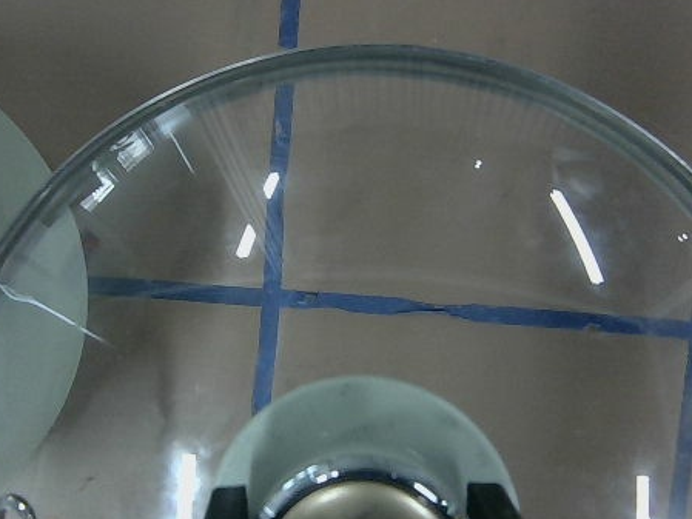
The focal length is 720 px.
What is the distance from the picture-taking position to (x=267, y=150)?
36.7 centimetres

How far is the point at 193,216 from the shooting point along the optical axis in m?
0.366

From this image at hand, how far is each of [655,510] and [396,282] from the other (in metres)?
0.194

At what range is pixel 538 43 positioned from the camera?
0.399 metres

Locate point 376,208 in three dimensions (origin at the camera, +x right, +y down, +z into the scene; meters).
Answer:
(0.017, -0.028, 0.393)

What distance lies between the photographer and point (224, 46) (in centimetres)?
38.9

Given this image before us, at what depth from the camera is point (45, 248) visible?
213 millimetres

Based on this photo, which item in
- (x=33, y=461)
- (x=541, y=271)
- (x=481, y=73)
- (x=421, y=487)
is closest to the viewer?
(x=421, y=487)

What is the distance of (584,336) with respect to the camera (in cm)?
40.5

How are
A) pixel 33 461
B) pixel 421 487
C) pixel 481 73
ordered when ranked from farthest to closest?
1. pixel 33 461
2. pixel 481 73
3. pixel 421 487

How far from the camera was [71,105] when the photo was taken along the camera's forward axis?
1.266ft

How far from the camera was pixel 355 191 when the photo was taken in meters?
0.390

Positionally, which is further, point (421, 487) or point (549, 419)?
point (549, 419)

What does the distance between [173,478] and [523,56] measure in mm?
296

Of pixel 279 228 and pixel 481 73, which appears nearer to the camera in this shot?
pixel 481 73

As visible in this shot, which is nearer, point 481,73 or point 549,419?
point 481,73

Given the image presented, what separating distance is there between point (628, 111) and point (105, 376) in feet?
1.042

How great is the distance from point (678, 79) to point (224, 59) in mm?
249

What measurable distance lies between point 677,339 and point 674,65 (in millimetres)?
151

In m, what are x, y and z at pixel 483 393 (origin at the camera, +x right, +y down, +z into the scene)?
(0.076, 0.075, 0.404)

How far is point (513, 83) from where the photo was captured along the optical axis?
201 mm

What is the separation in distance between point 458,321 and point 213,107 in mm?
227

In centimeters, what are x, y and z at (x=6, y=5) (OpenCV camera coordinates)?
(-18.5, -13.9, 38.2)
